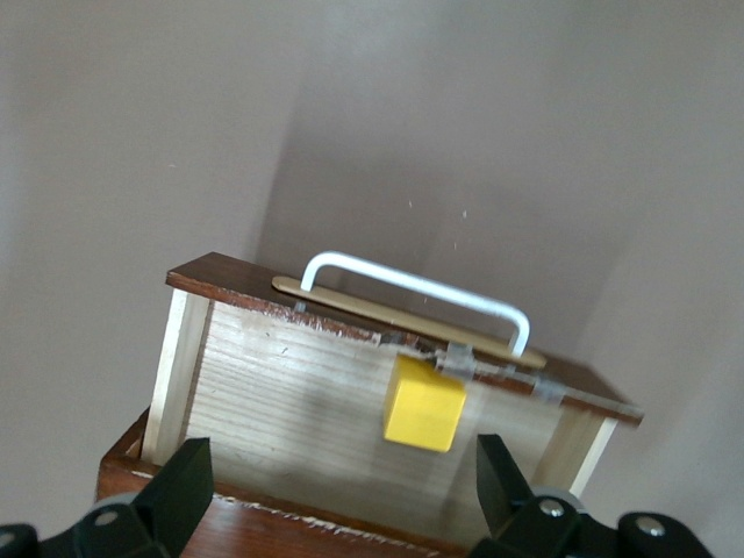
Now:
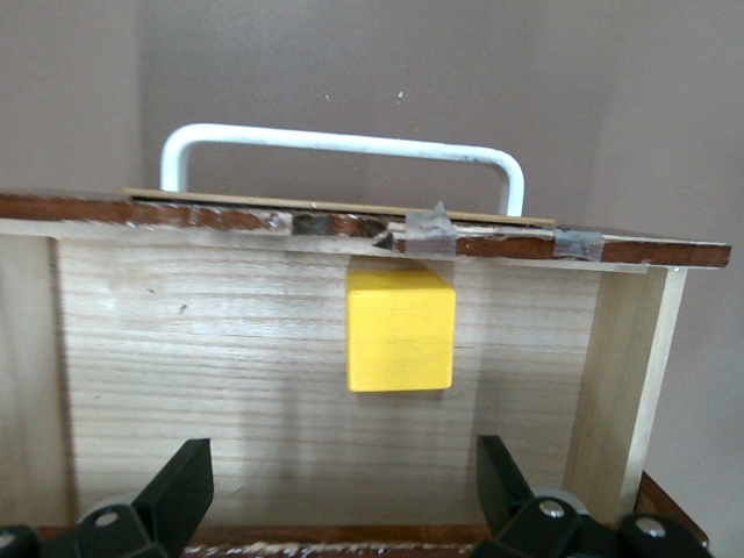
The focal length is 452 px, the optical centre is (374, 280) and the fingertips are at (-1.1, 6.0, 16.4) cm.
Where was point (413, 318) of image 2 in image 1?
[436, 404]
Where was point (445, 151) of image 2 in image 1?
[482, 306]
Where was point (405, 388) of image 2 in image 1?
[419, 445]
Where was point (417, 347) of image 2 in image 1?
[434, 422]
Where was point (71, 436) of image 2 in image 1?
[190, 411]
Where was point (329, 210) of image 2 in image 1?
[402, 328]
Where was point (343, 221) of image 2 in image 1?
[408, 338]
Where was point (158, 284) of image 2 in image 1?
[273, 331]
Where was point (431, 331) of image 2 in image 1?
[445, 415]
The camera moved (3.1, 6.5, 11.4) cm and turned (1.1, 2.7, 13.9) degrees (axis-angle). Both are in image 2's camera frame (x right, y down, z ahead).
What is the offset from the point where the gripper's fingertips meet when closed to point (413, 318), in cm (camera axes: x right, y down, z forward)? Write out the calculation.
Same point in image 1: (436, 404)
Lens distortion: small
With the camera's turn undone = (436, 404) rotated by (-1.1, -2.7, -13.9) degrees = (444, 396)
Parallax in y = 396 - 318 = 78 px
Pixels from centre = 396 - 280 = 116 px
Depth = (focal length * move down - pixels from centre * move ahead) / parallax = (452 * 6.5 - 116 * 11.4) / 78 = (2938 - 1322.4) / 78 = 1615.6 / 78 = 20.7 cm
Right of the camera = (x - centre x) * depth / focal length = (413 - 374) * 20.7 / 452 = 1.8 cm
Down from the camera = (y - centre y) * depth / focal length = (318 - 280) * 20.7 / 452 = 1.7 cm
Offset = (right, down, depth) - fingertips = (1.8, 1.7, 20.7) - (-1.1, 6.0, 16.4) = (2.9, -4.3, 4.3) cm
Would closing now pinch that exact spot? no
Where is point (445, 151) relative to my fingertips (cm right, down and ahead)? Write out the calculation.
Same point in image 1: (482, 306)
Lens distortion: small
With the camera's turn undone = (482, 306) rotated by (-1.1, -2.7, -13.9) degrees = (464, 290)
Parallax in y = 290 - 151 = 139 px
Pixels from centre = 290 - 280 = 10 px
Depth = (focal length * move down - pixels from centre * move ahead) / parallax = (452 * 6.5 - 10 * 11.4) / 139 = (2938 - 114) / 139 = 2824 / 139 = 20.3 cm
Right of the camera = (x - centre x) * depth / focal length = (445 - 374) * 20.3 / 452 = 3.2 cm
Down from the camera = (y - centre y) * depth / focal length = (151 - 280) * 20.3 / 452 = -5.8 cm
Offset = (right, down, depth) - fingertips = (3.2, -5.8, 20.3) - (-1.1, 6.0, 16.4) = (4.3, -11.8, 3.9) cm
Would closing now pinch that exact spot? no
